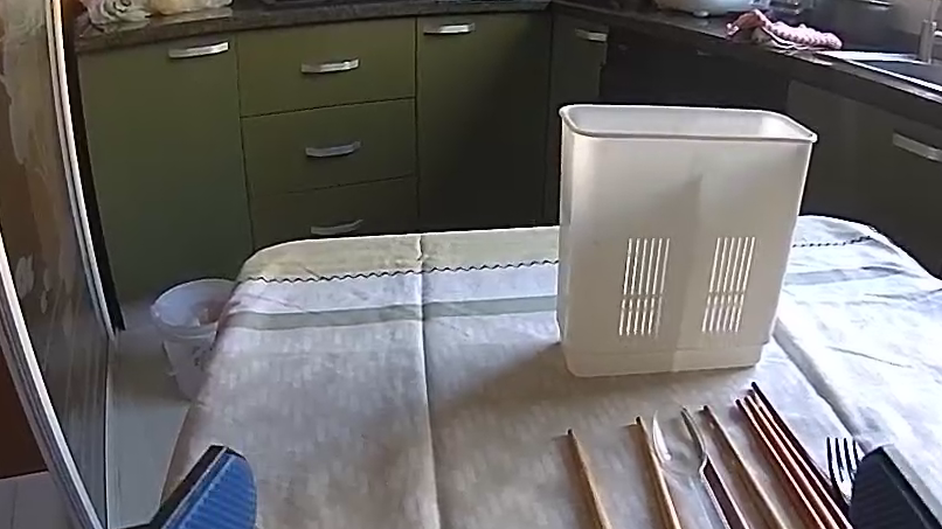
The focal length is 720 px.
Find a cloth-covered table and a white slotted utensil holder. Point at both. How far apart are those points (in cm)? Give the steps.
Cloth-covered table: pixel (369, 425), depth ≈ 39.0 cm
White slotted utensil holder: pixel (679, 244), depth ≈ 40.7 cm
Gap across the image ≈ 20.3 cm
Depth gap = 40.7 - 39.0 = 1.7 cm
Straight-line distance = √(gap across the image² + depth gap²) = √(20.3² + 1.7²) = 20.4 cm
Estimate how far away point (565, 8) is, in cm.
185.1
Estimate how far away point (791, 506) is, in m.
0.34
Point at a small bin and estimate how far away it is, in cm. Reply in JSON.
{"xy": [188, 320], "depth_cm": 151.8}
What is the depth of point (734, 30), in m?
1.34
